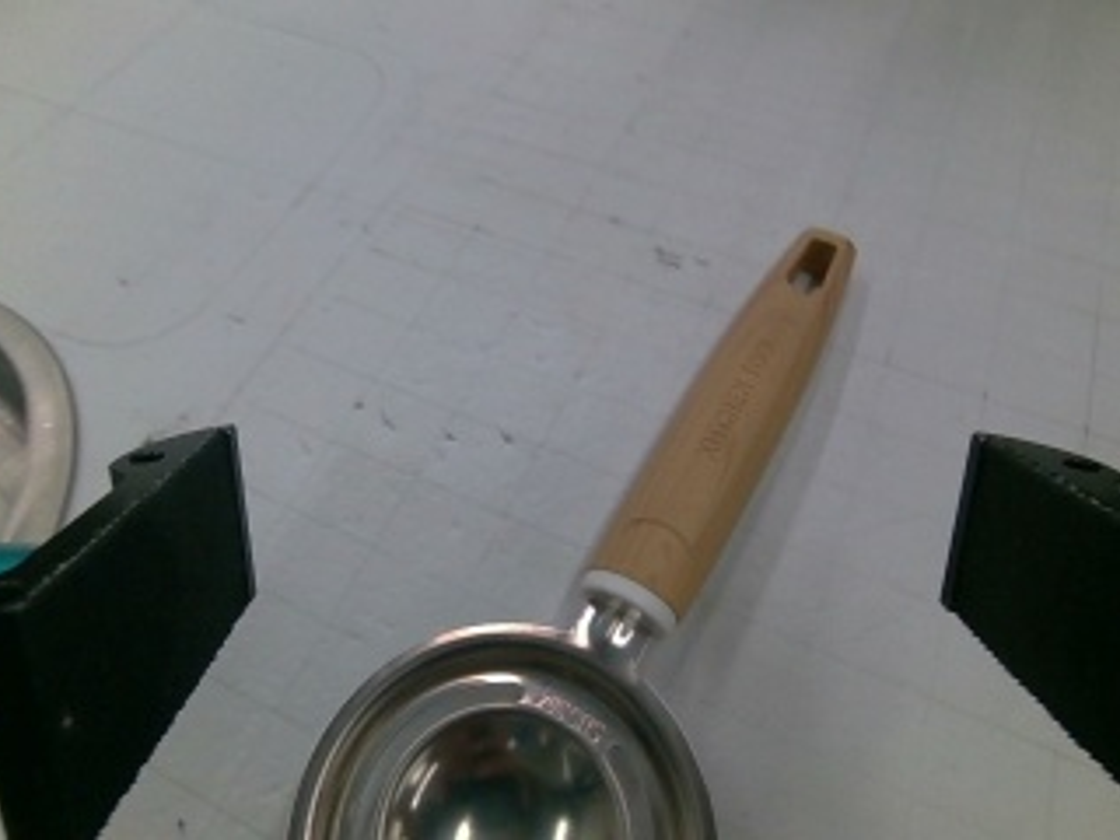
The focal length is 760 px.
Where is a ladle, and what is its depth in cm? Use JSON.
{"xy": [603, 701], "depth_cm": 14.4}
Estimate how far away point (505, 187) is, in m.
0.235
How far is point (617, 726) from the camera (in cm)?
14.2
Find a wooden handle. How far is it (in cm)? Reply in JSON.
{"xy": [733, 421], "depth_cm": 16.8}
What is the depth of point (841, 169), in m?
0.237
